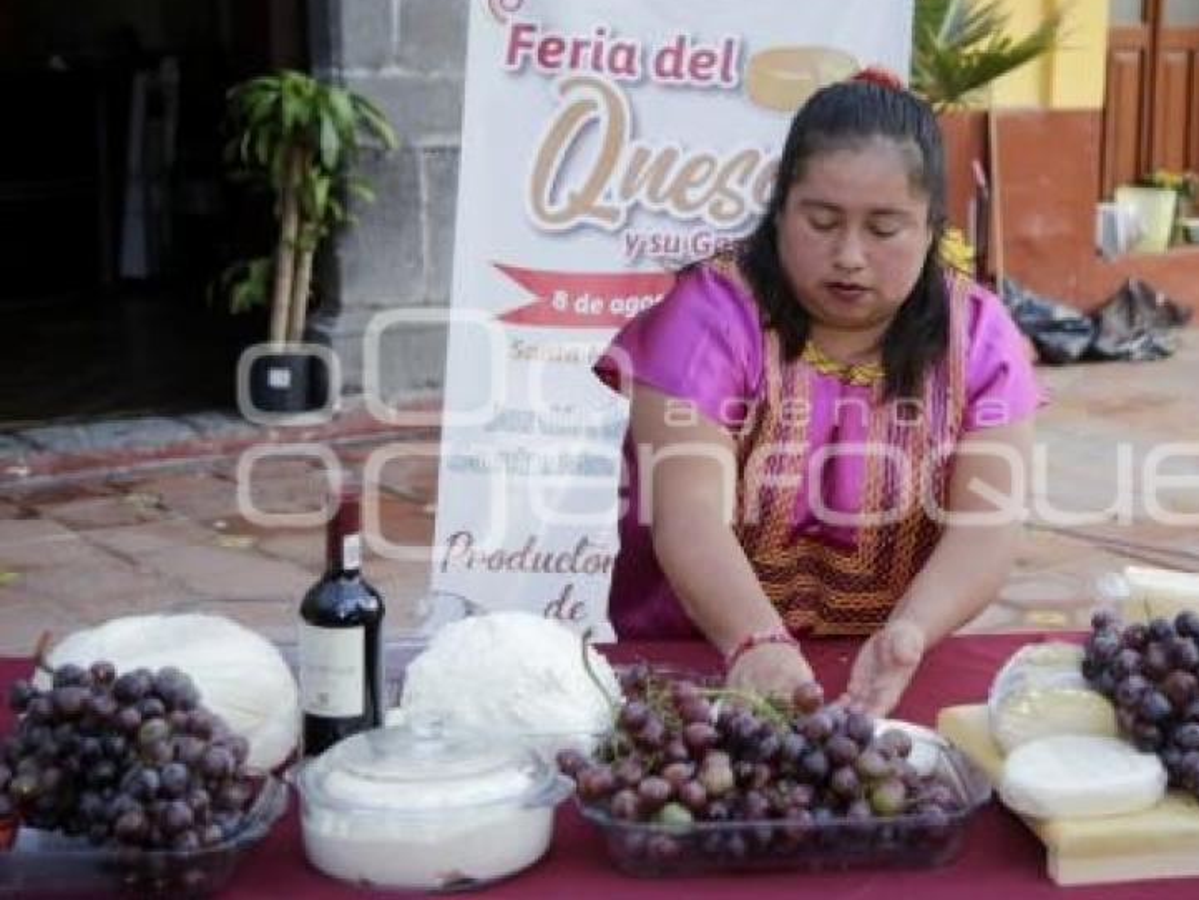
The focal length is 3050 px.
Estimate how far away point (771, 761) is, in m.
2.637
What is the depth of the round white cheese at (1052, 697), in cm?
282.1
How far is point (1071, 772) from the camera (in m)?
2.696
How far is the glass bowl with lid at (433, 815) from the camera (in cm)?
259.1
